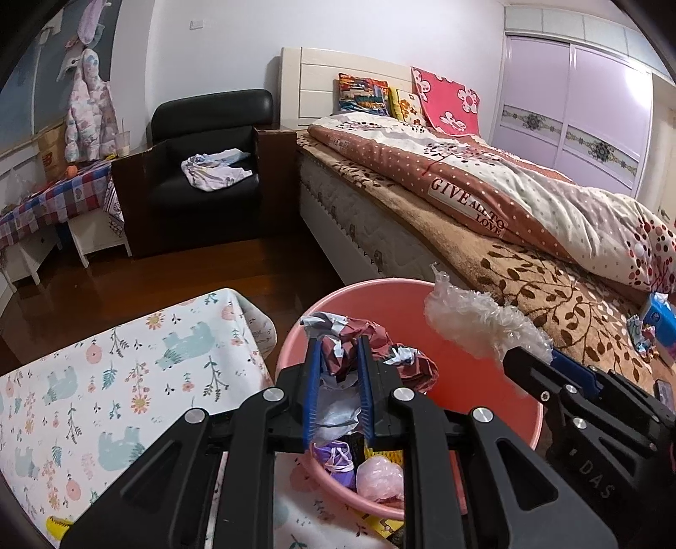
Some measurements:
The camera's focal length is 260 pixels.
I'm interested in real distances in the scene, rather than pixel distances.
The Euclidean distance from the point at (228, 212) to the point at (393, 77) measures 154.5 cm.
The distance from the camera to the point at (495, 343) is 13.3 cm.
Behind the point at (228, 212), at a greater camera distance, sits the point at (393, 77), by 36.4 cm.
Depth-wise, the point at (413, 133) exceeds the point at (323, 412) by 68.6 cm.
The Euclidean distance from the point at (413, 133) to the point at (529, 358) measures 91.9 cm.
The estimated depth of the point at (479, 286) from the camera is 36.1 cm.
